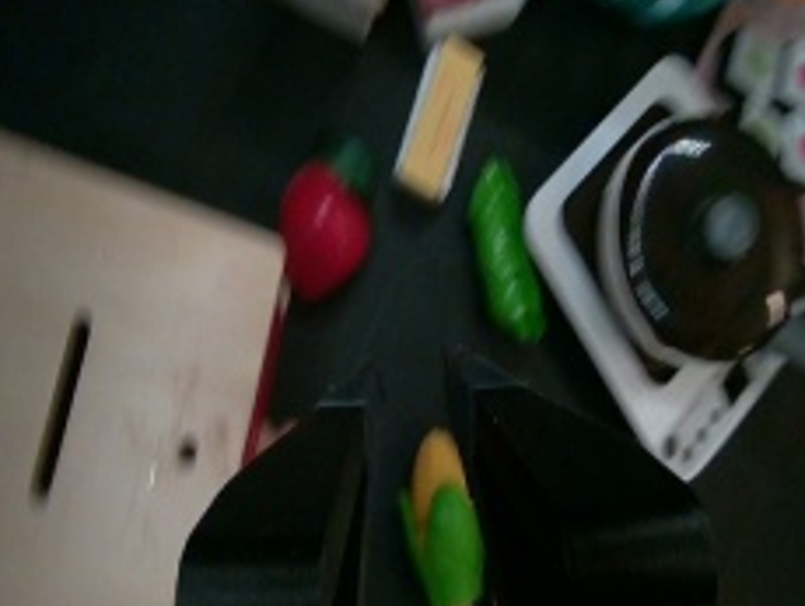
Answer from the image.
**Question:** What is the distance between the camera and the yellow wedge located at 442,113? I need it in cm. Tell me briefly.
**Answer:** 33.4 cm.

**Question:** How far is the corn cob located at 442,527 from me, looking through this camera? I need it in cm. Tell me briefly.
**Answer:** Its depth is about 29.4 cm.

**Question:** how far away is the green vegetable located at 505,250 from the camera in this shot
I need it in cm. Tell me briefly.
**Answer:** It's about 33.4 cm away.

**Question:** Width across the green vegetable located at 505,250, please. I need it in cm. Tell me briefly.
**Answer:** I'd say 2.7 cm.

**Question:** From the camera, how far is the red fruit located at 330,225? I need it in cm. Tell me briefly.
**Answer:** 29.6 cm, roughly.

